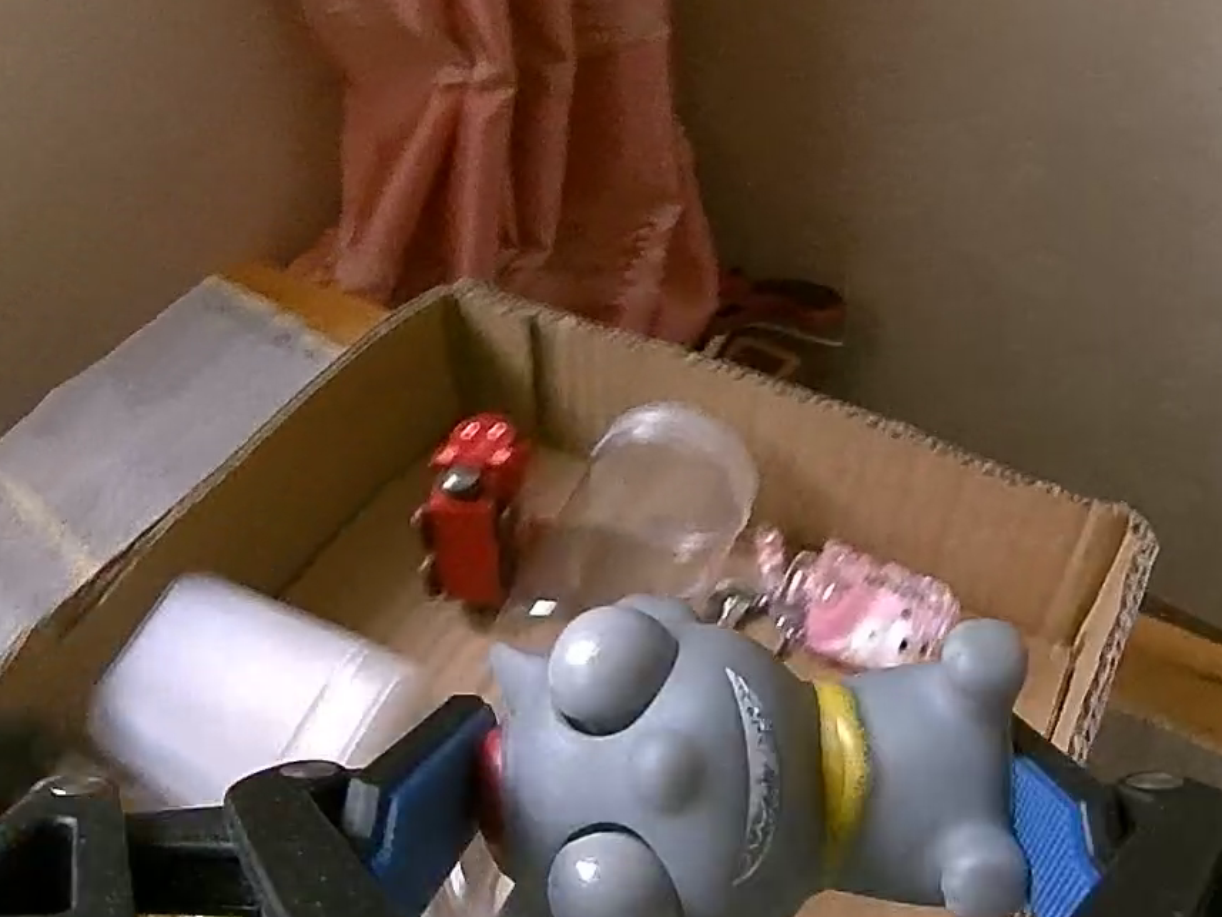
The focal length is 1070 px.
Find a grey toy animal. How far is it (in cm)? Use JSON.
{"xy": [682, 789], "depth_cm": 10.9}
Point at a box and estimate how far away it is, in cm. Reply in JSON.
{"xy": [301, 518], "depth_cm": 33.3}
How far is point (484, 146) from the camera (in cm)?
62.3
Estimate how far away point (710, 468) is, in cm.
32.6
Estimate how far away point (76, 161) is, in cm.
55.7
